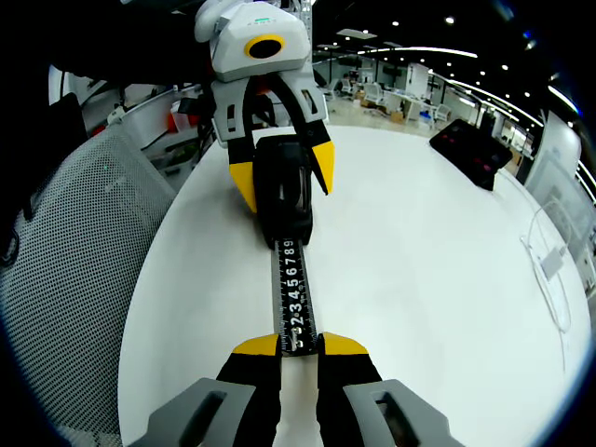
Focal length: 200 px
Q1. Wider than 4 cm? I mean the numbered blade at pixel [296, 330]. Reply YES or NO.
A1. NO

